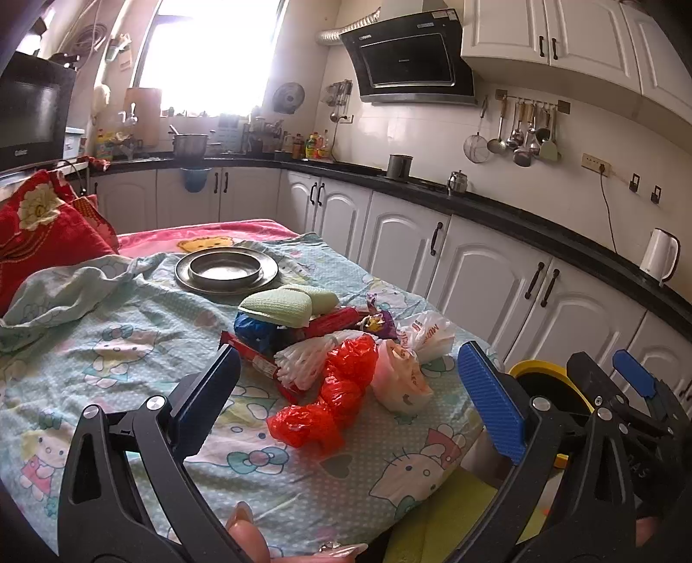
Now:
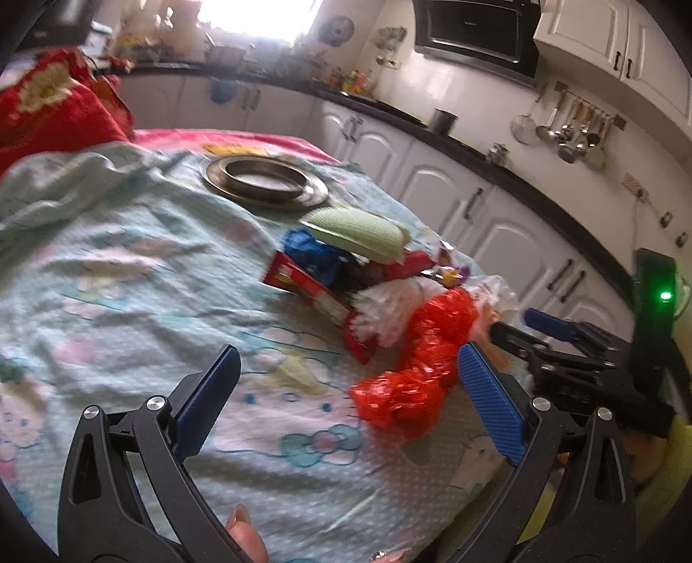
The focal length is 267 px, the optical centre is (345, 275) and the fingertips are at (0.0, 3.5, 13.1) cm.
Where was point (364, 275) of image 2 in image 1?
[294, 337]
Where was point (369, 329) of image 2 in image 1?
[287, 378]
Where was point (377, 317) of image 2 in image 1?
[288, 369]
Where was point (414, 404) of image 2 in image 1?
[302, 427]
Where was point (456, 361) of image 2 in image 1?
[353, 393]
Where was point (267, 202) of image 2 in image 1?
[225, 291]
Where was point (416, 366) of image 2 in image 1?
[318, 401]
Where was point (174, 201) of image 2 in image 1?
[155, 300]
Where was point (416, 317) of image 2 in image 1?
[324, 364]
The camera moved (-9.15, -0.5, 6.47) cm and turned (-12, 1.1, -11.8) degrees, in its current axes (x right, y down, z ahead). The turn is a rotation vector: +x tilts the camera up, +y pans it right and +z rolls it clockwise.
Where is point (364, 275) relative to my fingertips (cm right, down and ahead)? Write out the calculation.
Same point in image 1: (294, 337)
Lens distortion: small
With the camera's turn undone = (294, 337) rotated by (12, -1.1, 11.8) degrees = (284, 269)
Disparity in x = 284 - 364 = -80 px
Pixels from centre = 284 - 345 = -61 px
Depth = (focal length * move right - pixels from centre * move ahead) / disparity = (267 * (-9.15) - (-61) * 6.47) / (-80) = (-2443.05 - (-394.67)) / (-80) = -2048.38 / (-80) = 25.6 cm
Right of the camera = (x - centre x) * depth / focal length = (364 - 345) * 25.6 / 267 = 1.8 cm
Down from the camera = (y - centre y) * depth / focal length = (275 - 275) * 25.6 / 267 = 0.0 cm
Offset = (right, down, depth) - fingertips = (1.8, 0.0, 25.6) - (0.0, 3.5, 13.1) = (1.8, -3.5, 12.5) cm
Between the fingers? no
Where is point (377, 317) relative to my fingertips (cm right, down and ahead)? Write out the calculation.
Same point in image 1: (288, 369)
Lens distortion: small
With the camera's turn undone = (288, 369) rotated by (12, -1.1, 11.8) degrees = (274, 297)
Disparity in x = 274 - 377 = -103 px
Pixels from centre = 274 - 345 = -71 px
Depth = (focal length * move right - pixels from centre * move ahead) / disparity = (267 * (-9.15) - (-71) * 6.47) / (-103) = (-2443.05 - (-459.37)) / (-103) = -1983.68 / (-103) = 19.3 cm
Right of the camera = (x - centre x) * depth / focal length = (377 - 345) * 19.3 / 267 = 2.3 cm
Down from the camera = (y - centre y) * depth / focal length = (317 - 275) * 19.3 / 267 = 3.0 cm
Offset = (right, down, depth) - fingertips = (2.3, 3.0, 19.3) - (0.0, 3.5, 13.1) = (2.3, -0.5, 6.2) cm
Between the fingers? no
